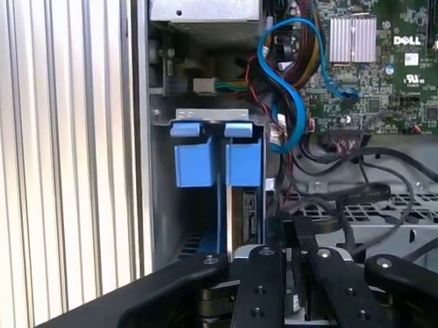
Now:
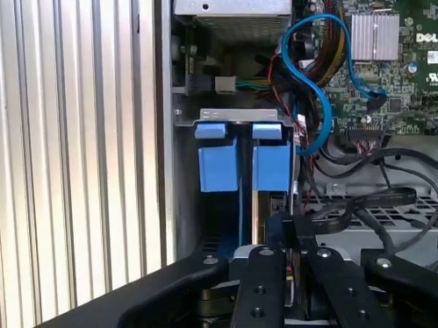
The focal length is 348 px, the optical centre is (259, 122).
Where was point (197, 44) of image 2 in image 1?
[174, 47]
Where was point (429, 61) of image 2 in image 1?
[406, 63]
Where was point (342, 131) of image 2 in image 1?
[323, 131]
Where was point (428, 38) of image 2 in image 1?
[405, 40]
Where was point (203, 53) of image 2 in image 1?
[181, 56]
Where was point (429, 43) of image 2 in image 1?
[406, 45]
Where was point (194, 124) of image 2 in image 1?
[170, 124]
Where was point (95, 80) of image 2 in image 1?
[85, 81]
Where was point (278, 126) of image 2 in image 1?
[249, 125]
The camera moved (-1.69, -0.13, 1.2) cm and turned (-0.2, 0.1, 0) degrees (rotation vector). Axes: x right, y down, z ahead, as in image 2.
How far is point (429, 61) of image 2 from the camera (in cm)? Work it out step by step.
Match in image 1: (406, 63)
Lens distortion: small
Corrected for the turn = (406, 63) rotated by (0.2, -0.1, 0) degrees = (405, 62)
Parallax in x = 405 - 429 = -24 px
Pixels from centre = 405 - 259 = 146 px
Depth = (focal length * move right - pixels from centre * move ahead) / parallax = (348 * (-1.69) - 146 * 1.2) / (-24) = (-588.12 - 175.2) / (-24) = -763.32 / (-24) = 31.8 cm
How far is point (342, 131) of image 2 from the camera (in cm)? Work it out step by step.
Match in image 1: (323, 131)
Lens distortion: small
Corrected for the turn = (323, 131) rotated by (0.2, -0.1, 0) degrees = (322, 130)
Parallax in x = 322 - 342 = -20 px
Pixels from centre = 322 - 259 = 63 px
Depth = (focal length * move right - pixels from centre * move ahead) / parallax = (348 * (-1.69) - 63 * 1.2) / (-20) = (-588.12 - 75.6) / (-20) = -663.72 / (-20) = 33.2 cm
